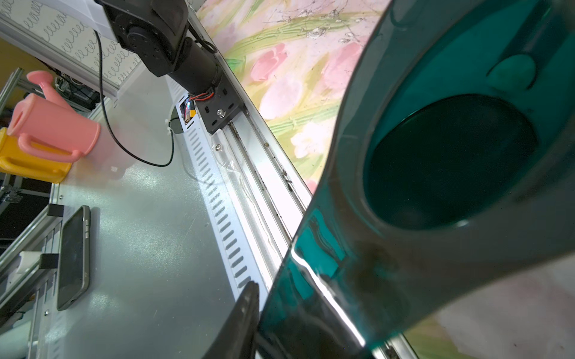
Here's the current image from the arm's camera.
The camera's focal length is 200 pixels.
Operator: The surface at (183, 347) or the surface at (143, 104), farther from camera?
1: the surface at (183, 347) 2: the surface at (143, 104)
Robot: 2: the surface at (143, 104)
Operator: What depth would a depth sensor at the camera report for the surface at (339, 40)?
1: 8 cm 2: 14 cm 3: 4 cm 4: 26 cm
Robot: 4: 26 cm
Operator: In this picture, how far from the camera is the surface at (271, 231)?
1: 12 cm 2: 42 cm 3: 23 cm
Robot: 3: 23 cm
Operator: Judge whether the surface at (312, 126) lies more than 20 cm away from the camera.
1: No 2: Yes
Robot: 2: Yes
